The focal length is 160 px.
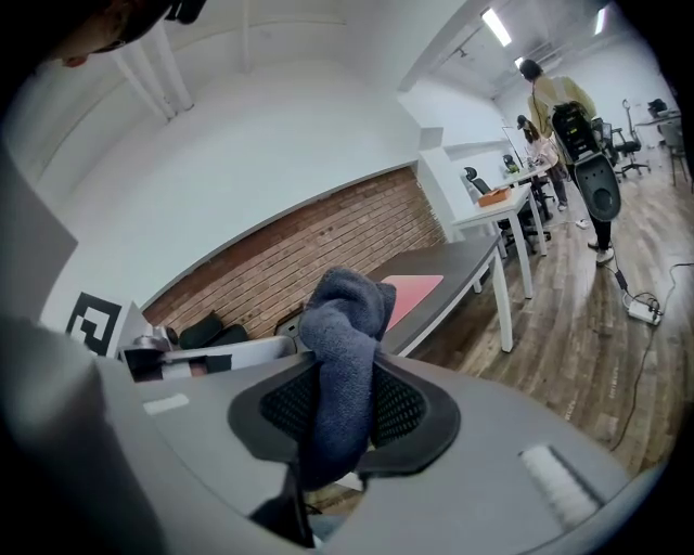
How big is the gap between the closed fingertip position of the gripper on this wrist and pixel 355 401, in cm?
3.5

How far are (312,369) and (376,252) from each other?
1.25 metres

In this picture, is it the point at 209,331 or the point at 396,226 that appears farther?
the point at 396,226

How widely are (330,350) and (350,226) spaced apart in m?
1.21

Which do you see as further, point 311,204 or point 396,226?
point 396,226

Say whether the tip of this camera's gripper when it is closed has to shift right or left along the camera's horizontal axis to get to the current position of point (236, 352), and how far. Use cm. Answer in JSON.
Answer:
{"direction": "left", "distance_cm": 7.2}

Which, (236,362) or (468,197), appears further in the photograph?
(468,197)

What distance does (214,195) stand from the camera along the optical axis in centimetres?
79.9

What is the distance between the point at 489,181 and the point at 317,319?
321.7 cm

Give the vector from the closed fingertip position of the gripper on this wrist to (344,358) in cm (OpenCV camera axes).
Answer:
(0.5, -0.4, -1.9)

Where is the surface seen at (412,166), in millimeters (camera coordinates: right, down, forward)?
(642, -1066, 1407)

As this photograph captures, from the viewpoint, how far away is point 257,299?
1.02 m

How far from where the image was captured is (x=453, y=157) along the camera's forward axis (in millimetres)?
1656

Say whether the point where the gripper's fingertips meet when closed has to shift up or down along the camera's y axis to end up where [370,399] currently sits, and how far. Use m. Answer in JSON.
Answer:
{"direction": "down", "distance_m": 0.024}

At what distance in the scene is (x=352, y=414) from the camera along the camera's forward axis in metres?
0.08

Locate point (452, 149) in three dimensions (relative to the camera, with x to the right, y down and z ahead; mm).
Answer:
(1281, -1523, 1521)

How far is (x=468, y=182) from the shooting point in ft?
5.62

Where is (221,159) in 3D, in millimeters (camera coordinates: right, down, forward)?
(-839, -752, 796)

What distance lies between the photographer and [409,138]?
121.6 centimetres

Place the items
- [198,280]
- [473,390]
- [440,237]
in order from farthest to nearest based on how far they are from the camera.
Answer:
[440,237]
[198,280]
[473,390]

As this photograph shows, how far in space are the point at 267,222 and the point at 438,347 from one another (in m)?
1.54

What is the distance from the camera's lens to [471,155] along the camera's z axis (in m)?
1.82

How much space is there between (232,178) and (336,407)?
1.25 metres

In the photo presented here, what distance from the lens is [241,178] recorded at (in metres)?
0.85

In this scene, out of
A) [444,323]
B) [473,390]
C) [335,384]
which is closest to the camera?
[473,390]

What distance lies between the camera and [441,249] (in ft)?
2.84

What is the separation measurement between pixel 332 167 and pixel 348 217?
38.6cm
